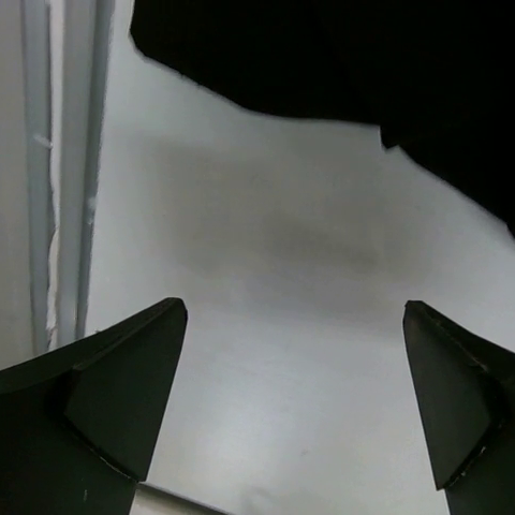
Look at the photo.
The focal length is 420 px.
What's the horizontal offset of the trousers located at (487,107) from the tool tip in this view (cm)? Around 6.0 cm to the right.
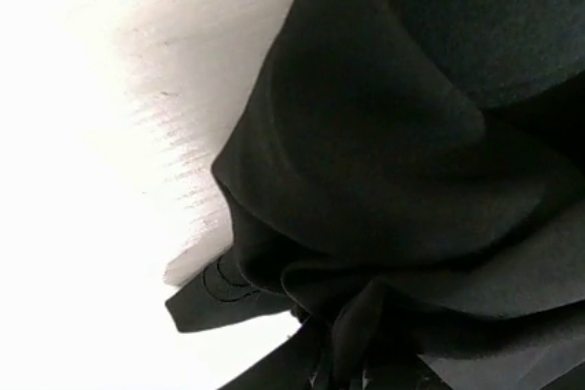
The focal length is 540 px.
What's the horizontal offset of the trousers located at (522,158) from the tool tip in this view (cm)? Around 3.5 cm to the right.
